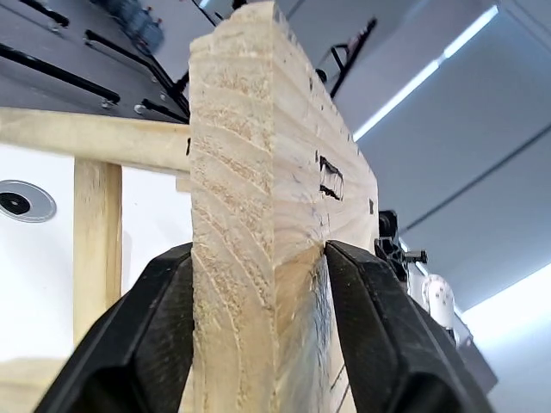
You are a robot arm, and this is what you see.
The distance between the camera and the surface at x=207, y=148 comes out to 7.7 centimeters.
The distance between the camera and the surface at x=313, y=127 comes out to 10.1 centimeters.
The distance between the camera and the surface at x=26, y=219 comes out to 27.7 centimeters.
